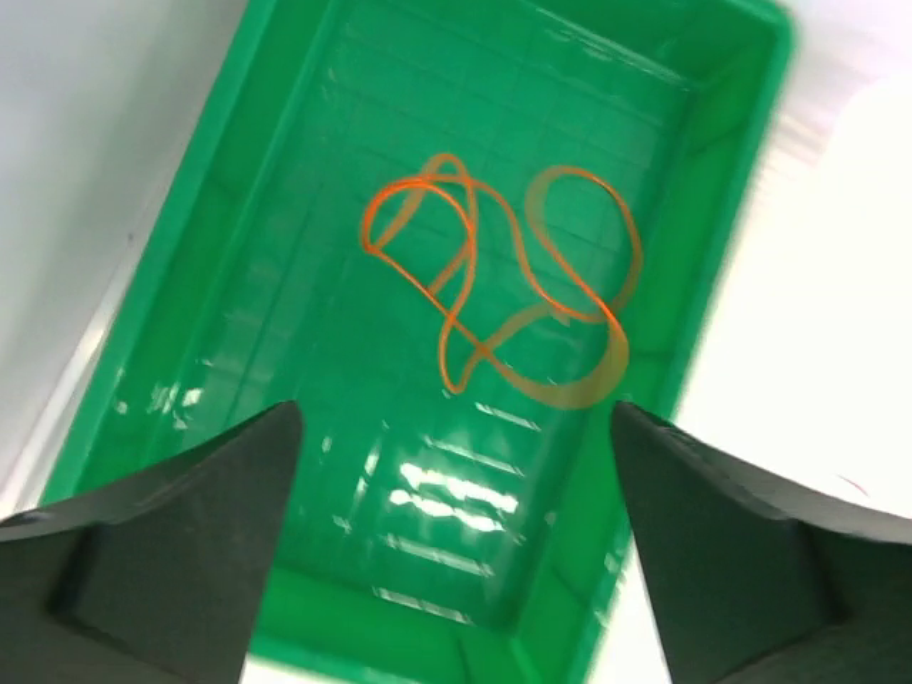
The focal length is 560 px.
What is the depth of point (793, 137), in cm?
33.4
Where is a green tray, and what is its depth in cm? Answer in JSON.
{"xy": [213, 285], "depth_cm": 28.4}
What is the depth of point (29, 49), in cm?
26.6
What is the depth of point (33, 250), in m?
0.261
